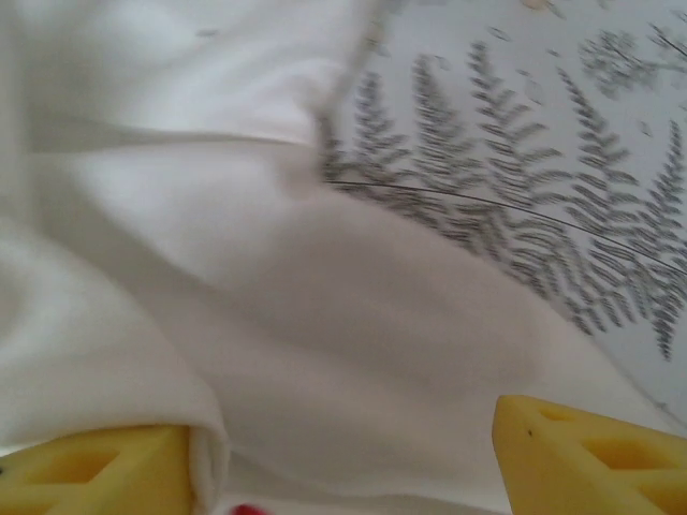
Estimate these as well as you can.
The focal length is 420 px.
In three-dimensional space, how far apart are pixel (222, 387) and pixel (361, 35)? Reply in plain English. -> The distance is about 108 millimeters.
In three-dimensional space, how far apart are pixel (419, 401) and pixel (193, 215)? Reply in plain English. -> The distance is about 78 millimeters.
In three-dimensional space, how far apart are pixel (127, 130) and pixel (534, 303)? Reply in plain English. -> The distance is about 124 millimeters.
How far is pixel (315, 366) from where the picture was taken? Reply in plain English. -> I'd estimate 111 millimeters.
